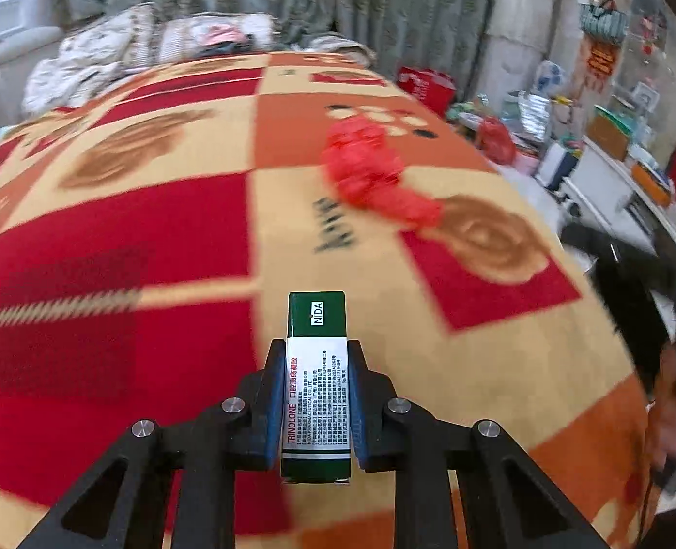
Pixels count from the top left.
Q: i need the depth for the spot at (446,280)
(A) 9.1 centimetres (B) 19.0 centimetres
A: (B) 19.0 centimetres
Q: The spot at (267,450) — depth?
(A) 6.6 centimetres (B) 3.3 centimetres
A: (A) 6.6 centimetres
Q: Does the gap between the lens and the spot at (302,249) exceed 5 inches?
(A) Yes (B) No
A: (A) Yes
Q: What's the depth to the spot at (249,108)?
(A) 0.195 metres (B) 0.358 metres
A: (B) 0.358 metres
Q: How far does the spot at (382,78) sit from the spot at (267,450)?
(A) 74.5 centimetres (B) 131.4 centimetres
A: (A) 74.5 centimetres
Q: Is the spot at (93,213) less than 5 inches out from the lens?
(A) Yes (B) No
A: (B) No
